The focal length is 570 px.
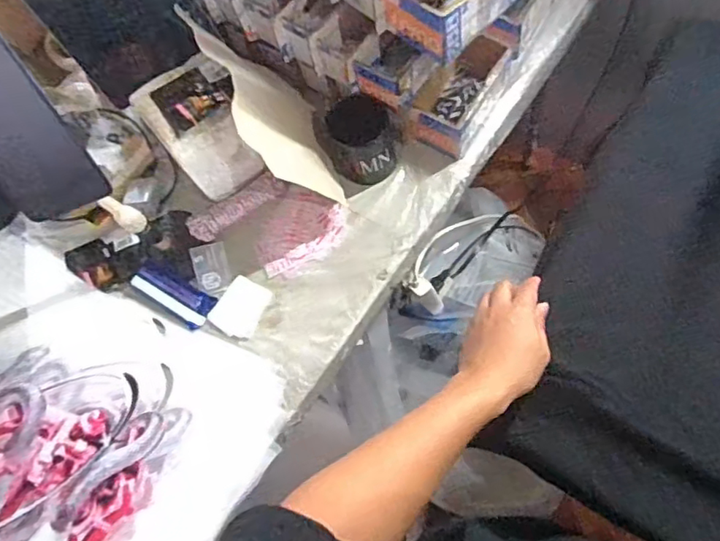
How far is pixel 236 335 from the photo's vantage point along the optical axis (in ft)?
2.605

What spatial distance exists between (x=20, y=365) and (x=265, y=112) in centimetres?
46.8

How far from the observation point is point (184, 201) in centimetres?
89.5

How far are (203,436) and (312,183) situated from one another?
1.126 ft

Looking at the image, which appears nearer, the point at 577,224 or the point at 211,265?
the point at 577,224

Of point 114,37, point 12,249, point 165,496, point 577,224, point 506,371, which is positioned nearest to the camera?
point 506,371

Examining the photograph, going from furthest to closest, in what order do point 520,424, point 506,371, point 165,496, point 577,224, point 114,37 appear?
point 114,37
point 165,496
point 577,224
point 520,424
point 506,371

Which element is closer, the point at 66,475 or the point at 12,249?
the point at 66,475

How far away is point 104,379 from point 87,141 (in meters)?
0.347

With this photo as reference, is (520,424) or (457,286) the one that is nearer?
(520,424)

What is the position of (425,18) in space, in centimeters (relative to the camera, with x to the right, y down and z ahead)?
(7.8, -28.4, 63.6)

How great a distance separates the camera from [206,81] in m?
0.791

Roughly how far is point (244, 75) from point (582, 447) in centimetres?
55.9

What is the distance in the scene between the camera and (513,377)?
0.504 metres

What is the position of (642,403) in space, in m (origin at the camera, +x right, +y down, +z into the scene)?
(0.288, 0.135, 0.538)

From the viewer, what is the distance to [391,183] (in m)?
0.839

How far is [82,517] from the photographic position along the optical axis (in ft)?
2.433

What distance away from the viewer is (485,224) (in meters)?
1.024

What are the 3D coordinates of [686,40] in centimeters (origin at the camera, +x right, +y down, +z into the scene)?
(43.4, -30.5, 68.7)

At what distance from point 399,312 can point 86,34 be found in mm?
587

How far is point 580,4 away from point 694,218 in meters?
0.464

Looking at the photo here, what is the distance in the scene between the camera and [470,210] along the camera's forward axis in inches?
41.01

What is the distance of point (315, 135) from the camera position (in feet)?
2.719
